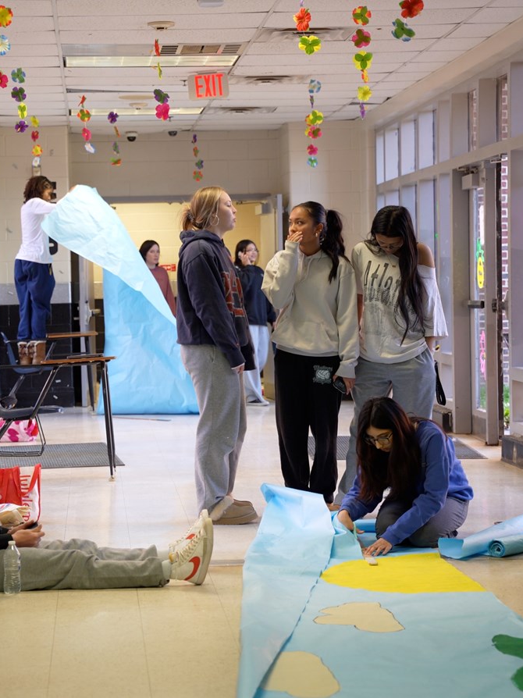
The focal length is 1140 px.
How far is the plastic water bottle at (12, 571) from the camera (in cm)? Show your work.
Edge pixels: (12, 541), (12, 594)
Physical size ≈ 19.2 cm
Size in the image = 594 - 541 = 53 px
Distance = focal length × physical size / size in the image = 1140 × 19.2 / 53 = 413.0 cm
